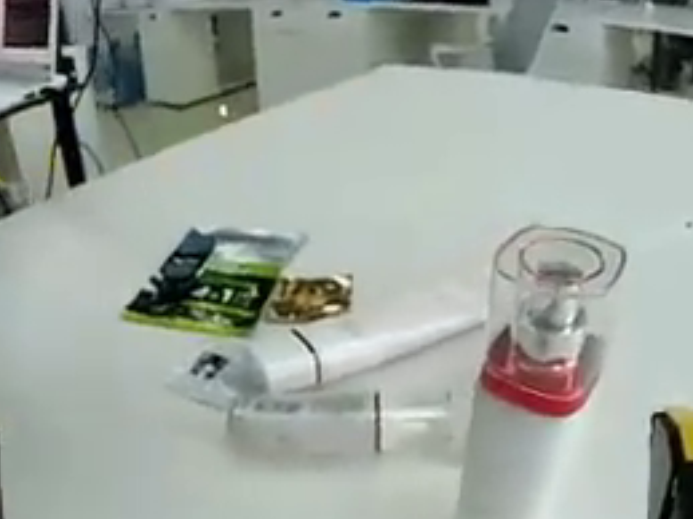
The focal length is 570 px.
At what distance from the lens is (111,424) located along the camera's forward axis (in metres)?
0.331

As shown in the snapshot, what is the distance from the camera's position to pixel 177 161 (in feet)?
2.450

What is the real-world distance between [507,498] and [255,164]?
587 millimetres

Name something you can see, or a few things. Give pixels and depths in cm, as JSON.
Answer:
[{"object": "bottle", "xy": [528, 394], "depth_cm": 17.4}, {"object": "tubes", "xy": [338, 349], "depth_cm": 35.6}]

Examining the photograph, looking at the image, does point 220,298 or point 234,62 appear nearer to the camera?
point 220,298

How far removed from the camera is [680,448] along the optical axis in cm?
8.6

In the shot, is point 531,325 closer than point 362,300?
Yes

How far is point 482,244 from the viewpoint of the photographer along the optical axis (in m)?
0.508

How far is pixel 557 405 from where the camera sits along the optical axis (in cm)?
17.0

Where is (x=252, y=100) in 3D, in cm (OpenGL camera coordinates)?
(-65.6, 110.6, -381.1)

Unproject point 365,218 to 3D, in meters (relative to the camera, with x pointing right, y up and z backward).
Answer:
(0.019, 0.042, -0.569)

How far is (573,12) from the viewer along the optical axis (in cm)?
223.2

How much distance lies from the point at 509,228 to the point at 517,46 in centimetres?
173.3

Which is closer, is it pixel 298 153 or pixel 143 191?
pixel 143 191

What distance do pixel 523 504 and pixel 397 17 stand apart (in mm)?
2762

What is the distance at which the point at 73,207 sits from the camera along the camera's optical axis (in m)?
0.629

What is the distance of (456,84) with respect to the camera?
1052 millimetres

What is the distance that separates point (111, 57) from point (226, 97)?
0.923 meters
